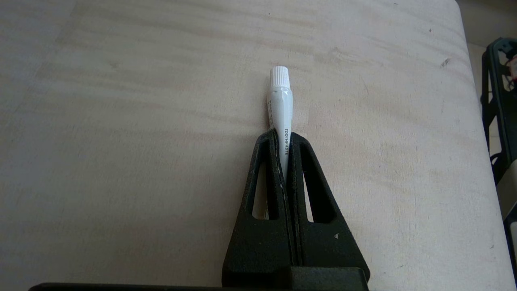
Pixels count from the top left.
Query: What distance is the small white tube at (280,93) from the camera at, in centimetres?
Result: 12.3
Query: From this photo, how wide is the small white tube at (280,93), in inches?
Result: 0.4
